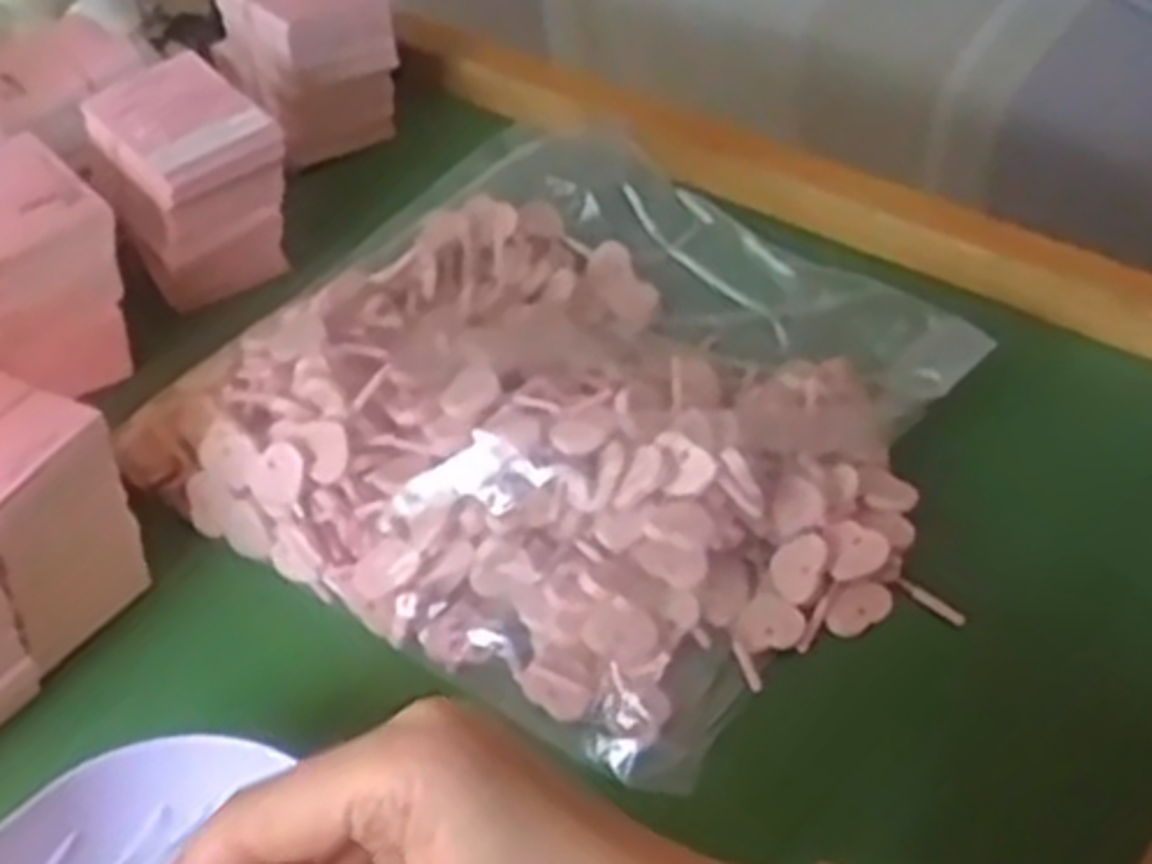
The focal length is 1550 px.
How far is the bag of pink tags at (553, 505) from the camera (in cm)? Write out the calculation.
Edges: (350, 254), (928, 601)
Actual size ≈ 22.2 cm
Apparent size = √((928 − 350)² + (601 − 254)²) = 674 px
Depth = focal length × actual size ÷ apparent size = 1550 × 22.2 ÷ 674 = 51.1 cm
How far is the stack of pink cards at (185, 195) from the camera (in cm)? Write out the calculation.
Edges: (144, 67), (255, 286)
Actual size ≈ 9.3 cm
Apparent size = √((255 − 144)² + (286 − 67)²) = 246 px
Depth = focal length × actual size ÷ apparent size = 1550 × 9.3 ÷ 246 = 58.6 cm
